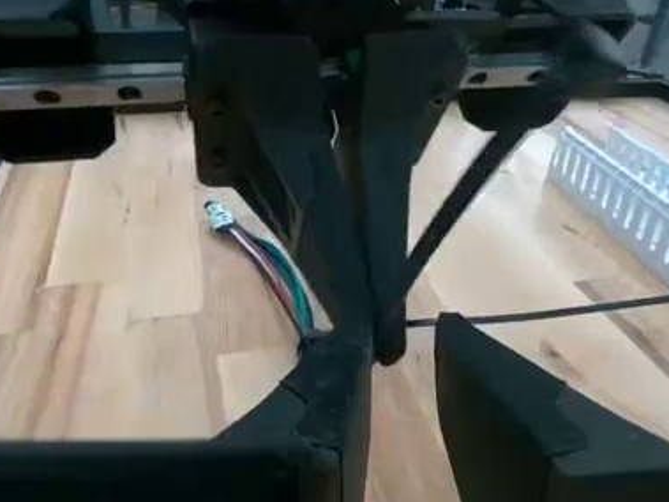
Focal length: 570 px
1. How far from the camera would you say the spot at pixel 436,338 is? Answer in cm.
10.7 centimeters
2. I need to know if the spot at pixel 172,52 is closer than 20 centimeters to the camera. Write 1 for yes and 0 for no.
1
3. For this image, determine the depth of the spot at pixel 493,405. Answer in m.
0.075 meters
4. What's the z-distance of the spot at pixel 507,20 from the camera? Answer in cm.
16.6 centimeters
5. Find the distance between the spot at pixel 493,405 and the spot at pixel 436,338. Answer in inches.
1.3 inches
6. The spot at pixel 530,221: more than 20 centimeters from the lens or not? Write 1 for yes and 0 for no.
1
